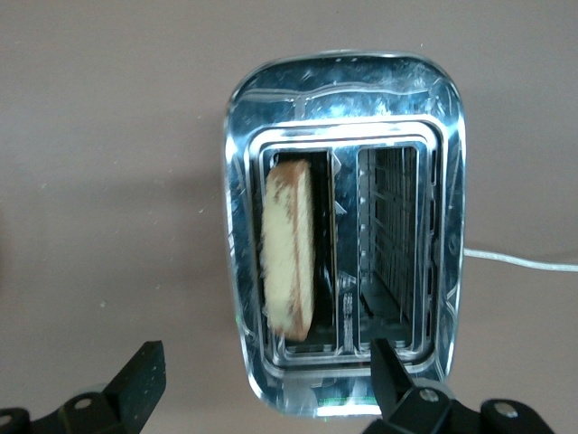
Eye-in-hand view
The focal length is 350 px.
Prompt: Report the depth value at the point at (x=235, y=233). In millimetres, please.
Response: around 225 millimeters

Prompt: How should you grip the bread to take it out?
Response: Gently, by its exposed top edge, without squashing it.

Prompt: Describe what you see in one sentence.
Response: A shiny metal toaster with a slice of bread in its left slot sits on a plain, pale surface, with a white cord running off to the right and my black gripper fingers at the bottom.

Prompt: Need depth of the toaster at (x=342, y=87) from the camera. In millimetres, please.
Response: around 199 millimeters

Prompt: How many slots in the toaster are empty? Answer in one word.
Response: One

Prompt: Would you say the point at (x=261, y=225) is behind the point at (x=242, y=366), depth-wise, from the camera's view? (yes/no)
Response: no

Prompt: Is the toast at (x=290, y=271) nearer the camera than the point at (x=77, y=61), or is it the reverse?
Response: the toast at (x=290, y=271)

